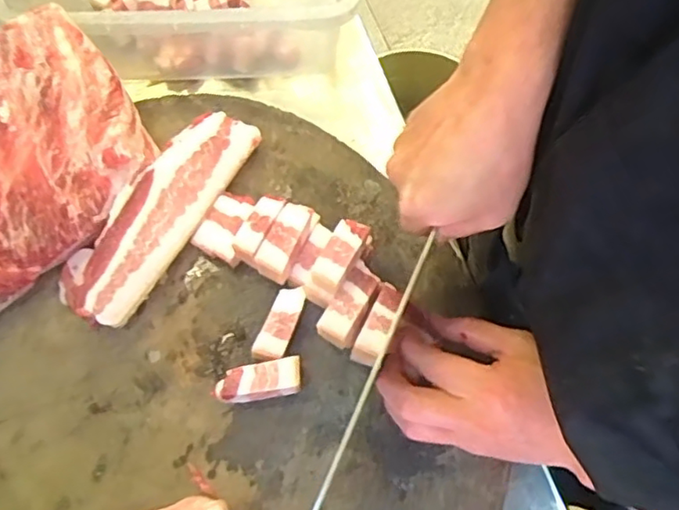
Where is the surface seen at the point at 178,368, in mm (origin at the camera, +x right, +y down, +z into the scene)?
(-116, 82, 451)

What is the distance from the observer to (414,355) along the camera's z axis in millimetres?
389

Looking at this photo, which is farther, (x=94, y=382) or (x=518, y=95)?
(x=94, y=382)

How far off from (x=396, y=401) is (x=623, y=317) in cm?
13.8

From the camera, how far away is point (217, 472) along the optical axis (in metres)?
0.426

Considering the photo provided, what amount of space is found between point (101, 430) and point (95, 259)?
0.120 m

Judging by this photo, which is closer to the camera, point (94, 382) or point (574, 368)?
point (574, 368)

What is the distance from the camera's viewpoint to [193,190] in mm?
476

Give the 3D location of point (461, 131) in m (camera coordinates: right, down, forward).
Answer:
(0.066, -0.067, 0.341)

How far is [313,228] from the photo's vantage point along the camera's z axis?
472 mm

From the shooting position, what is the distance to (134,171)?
464mm

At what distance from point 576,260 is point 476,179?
69 millimetres

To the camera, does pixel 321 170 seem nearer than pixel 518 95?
No

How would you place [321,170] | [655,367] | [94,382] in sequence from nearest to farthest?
[655,367] < [94,382] < [321,170]

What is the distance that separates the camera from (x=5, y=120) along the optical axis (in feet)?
1.502

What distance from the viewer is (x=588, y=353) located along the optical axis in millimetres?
310

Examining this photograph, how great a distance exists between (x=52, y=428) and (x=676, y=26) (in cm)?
43.9

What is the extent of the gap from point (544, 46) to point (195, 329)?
0.994 ft

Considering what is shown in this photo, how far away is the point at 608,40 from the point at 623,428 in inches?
7.04

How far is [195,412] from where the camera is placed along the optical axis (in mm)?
441

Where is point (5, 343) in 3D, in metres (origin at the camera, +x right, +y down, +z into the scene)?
(-0.247, 0.066, 0.464)

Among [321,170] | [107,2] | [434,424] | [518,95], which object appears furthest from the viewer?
[107,2]

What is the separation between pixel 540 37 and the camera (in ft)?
1.027
